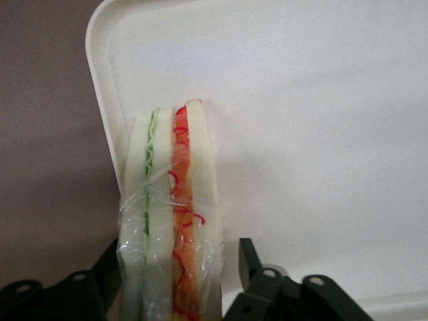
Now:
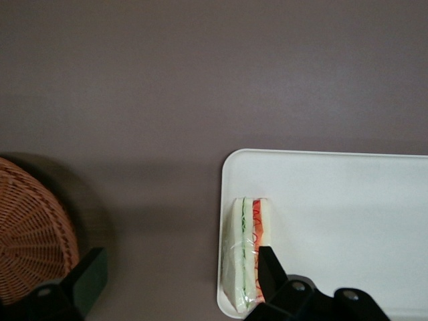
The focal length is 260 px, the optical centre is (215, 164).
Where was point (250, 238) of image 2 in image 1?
[162, 185]
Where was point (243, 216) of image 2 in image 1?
[150, 143]
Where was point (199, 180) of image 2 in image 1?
[59, 95]
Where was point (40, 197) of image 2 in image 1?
out of view
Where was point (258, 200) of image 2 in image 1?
[182, 106]
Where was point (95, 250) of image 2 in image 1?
on the gripper
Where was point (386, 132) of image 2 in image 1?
out of view
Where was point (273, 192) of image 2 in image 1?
[213, 86]
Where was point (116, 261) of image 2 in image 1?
out of view
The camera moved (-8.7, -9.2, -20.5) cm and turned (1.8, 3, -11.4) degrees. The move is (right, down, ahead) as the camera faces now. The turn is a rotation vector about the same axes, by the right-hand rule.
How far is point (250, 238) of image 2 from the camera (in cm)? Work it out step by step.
In image 1: (162, 185)
Lens distortion: small
With the camera's turn undone = (162, 185) rotated by (-1.8, -3, 11.4) degrees = (144, 181)
Shift in x = 144 - 250 = -106 px
Pixels from centre = 144 - 215 = -71 px
Depth = (focal length × move right - pixels from centre × move ahead) / shift = (260 × (-8.7) - (-71) × (-20.5)) / (-106) = (-2262 - 1455.5) / (-106) = -3717.5 / (-106) = 35.1 cm
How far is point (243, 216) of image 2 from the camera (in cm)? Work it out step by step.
In image 1: (150, 143)
Lens distortion: small
With the camera's turn undone = (150, 143) rotated by (-1.8, -3, 11.4) degrees = (140, 137)
Shift in x = 140 - 243 = -103 px
Pixels from centre = 140 - 215 = -75 px
Depth = (focal length × move right - pixels from centre × move ahead) / shift = (260 × (-8.7) - (-75) × (-20.5)) / (-103) = (-2262 - 1537.5) / (-103) = -3799.5 / (-103) = 36.9 cm
